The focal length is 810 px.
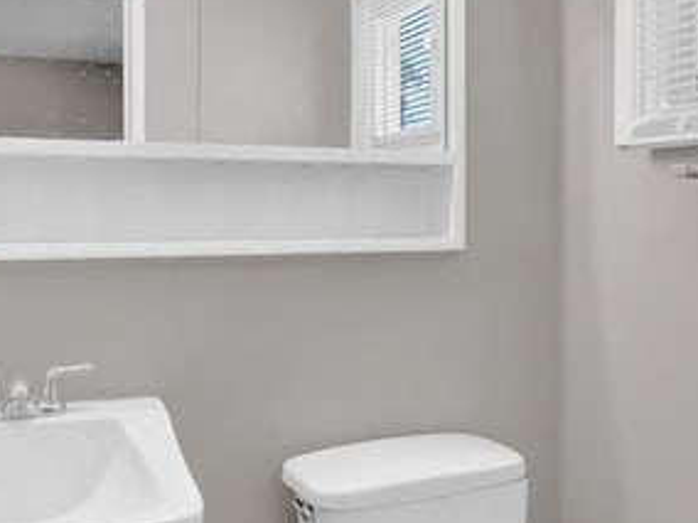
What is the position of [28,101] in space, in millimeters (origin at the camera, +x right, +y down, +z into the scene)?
(-611, -304, 1486)

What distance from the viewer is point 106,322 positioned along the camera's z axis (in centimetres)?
160

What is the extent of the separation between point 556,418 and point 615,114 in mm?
765

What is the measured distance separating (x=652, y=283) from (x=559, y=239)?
0.31 metres

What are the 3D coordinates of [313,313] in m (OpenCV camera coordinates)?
(-0.08, 0.11, 1.80)

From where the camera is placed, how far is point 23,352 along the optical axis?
1.54 meters

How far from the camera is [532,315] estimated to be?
2.05 metres

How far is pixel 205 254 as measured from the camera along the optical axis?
1635 mm

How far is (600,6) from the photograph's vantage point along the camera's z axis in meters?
1.89

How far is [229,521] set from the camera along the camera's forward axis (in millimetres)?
1747

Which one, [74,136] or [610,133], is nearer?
[74,136]

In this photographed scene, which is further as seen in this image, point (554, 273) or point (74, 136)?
point (554, 273)

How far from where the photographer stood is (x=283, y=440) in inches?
70.2

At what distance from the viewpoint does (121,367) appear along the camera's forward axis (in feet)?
5.32

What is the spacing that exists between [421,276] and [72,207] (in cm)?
80

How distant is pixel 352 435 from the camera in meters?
1.85

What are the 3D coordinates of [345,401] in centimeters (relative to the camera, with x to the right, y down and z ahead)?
(-1, 31, 184)

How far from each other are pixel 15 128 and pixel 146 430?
2.02ft

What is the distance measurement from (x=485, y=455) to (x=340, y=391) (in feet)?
1.10

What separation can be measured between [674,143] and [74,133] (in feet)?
3.91
